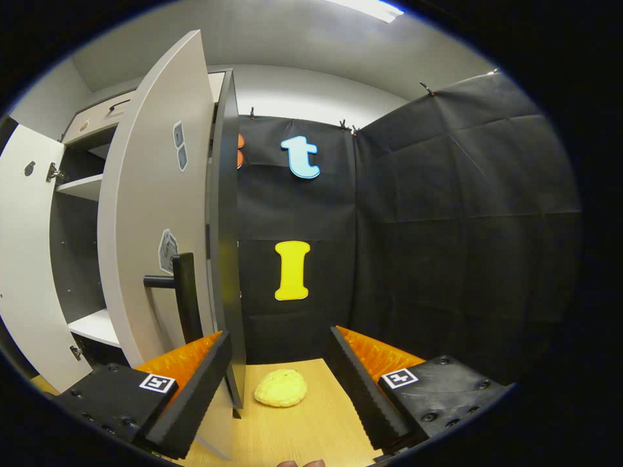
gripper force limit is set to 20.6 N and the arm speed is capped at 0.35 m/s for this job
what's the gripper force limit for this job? 20.6 N
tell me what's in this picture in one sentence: a gripper with two orange and black fingers is next to an open light-coloured cabinet, with a lumpy yellow object on a wooden surface and colourful letters on a black cloth backdrop.
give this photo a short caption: A gripper's view of an open cabinet beside a black curtain with bright letters.
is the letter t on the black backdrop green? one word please no
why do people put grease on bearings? grease cuts down friction and wear so the bearing turns smoothly and lasts longer.
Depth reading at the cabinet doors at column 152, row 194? ~4.9 inches
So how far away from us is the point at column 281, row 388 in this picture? ~17.7 inches
